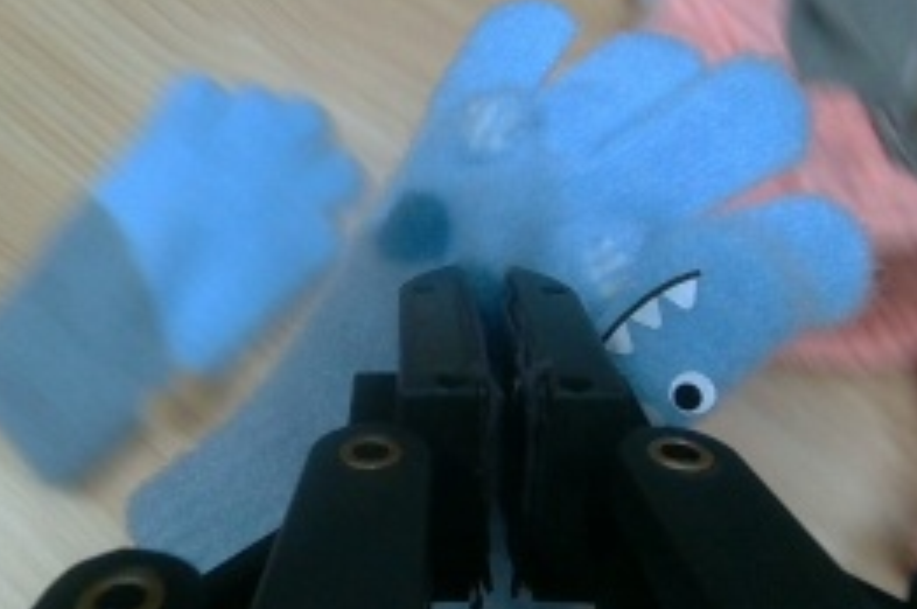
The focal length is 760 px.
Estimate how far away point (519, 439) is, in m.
0.081
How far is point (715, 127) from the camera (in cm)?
12.3
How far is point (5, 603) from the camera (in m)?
0.192
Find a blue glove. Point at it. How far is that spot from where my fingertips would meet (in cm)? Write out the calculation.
Where the fingertips would meet: pixel (465, 344), depth ≈ 11.2 cm
Blue glove: pixel (197, 239), depth ≈ 22.2 cm
Ahead = object depth − fingertip depth = 22.2 − 11.2 = 11.0 cm
Right of the fingertips ≈ -6.9 cm
Down from the fingertips ≈ -2.4 cm
Total distance = √(ahead² + right² + down²) = √(11.0² + (-6.9)² + (-2.4)²) = 13.2 cm
